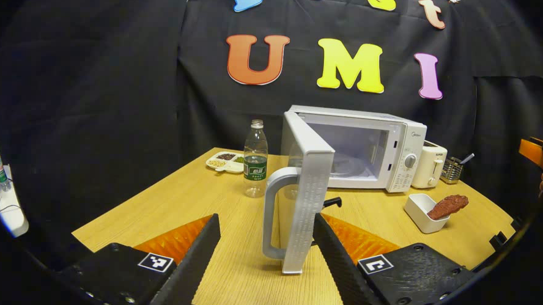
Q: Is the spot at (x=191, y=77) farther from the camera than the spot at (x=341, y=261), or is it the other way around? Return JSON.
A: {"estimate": "spot at (x=191, y=77)"}
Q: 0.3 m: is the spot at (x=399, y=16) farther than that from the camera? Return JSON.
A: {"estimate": true}
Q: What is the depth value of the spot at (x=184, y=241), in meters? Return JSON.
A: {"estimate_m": 0.101}
